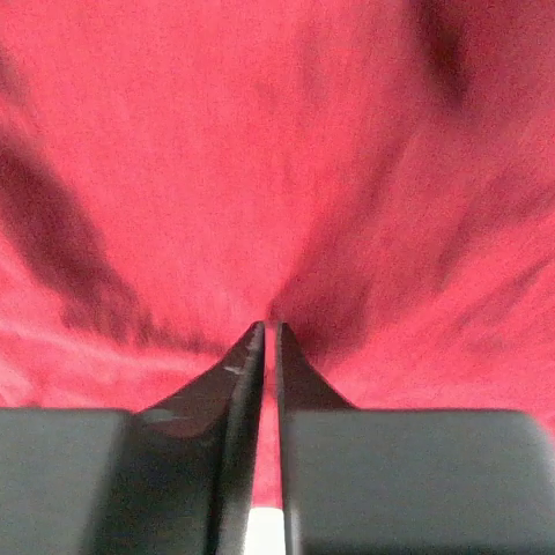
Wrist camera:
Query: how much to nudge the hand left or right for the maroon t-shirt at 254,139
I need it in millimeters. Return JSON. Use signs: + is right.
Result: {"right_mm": -3}
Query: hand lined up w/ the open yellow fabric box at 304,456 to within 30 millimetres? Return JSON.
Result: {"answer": null}
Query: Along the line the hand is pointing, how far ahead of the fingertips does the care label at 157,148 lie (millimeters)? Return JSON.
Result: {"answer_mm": null}
